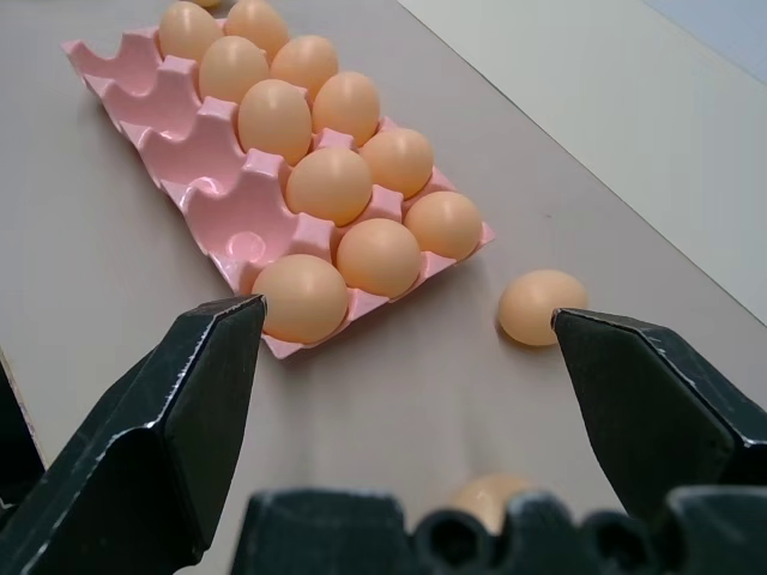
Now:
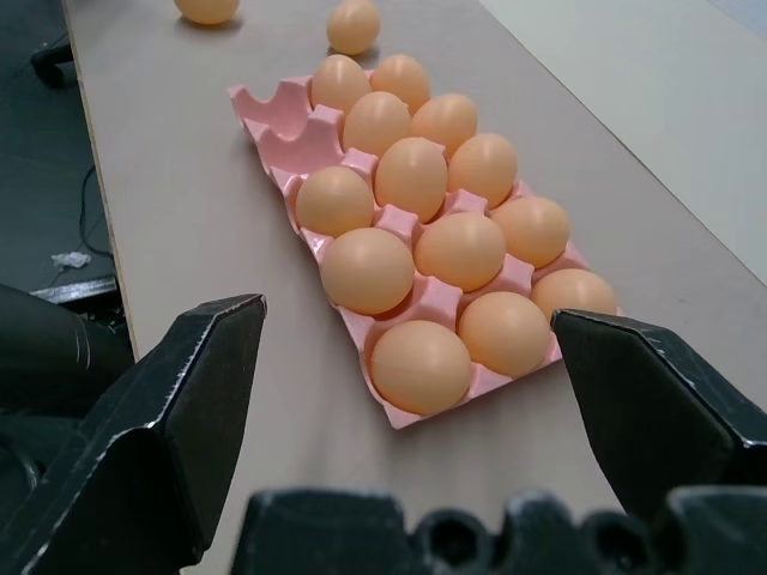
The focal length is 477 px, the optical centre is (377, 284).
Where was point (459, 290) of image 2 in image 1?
[331, 223]
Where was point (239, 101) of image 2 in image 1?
[76, 57]
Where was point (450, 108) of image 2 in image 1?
[308, 50]
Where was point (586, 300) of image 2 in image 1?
[452, 217]
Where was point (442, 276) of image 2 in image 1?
[313, 211]
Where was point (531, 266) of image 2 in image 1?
[400, 194]
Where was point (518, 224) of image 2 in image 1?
[383, 156]
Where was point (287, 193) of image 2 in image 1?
[141, 147]
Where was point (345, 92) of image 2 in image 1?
[196, 40]
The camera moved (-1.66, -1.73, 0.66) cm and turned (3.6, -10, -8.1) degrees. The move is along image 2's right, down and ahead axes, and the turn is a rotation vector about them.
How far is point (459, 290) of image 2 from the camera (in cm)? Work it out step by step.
In image 1: (331, 223)
Lens distortion: small
Without the rotation = (331, 223) rotated by (-3.6, 10, 8.1) degrees = (421, 253)
Disparity in x = 421 - 459 = -38 px
Pixels from centre = 421 - 377 = 44 px
Depth = (focal length × move right - pixels from centre × move ahead) / disparity = (477 × (-1.66) - 44 × 0.66) / (-38) = (-791.82 - 29.04) / (-38) = -820.86 / (-38) = 21.6 cm
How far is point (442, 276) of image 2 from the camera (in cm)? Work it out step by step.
In image 1: (313, 211)
Lens distortion: small
Without the rotation = (313, 211) rotated by (-3.6, 10, 8.1) degrees = (405, 239)
Disparity in x = 405 - 442 = -37 px
Pixels from centre = 405 - 377 = 28 px
Depth = (focal length × move right - pixels from centre × move ahead) / disparity = (477 × (-1.66) - 28 × 0.66) / (-37) = (-791.82 - 18.48) / (-37) = -810.3 / (-37) = 21.9 cm
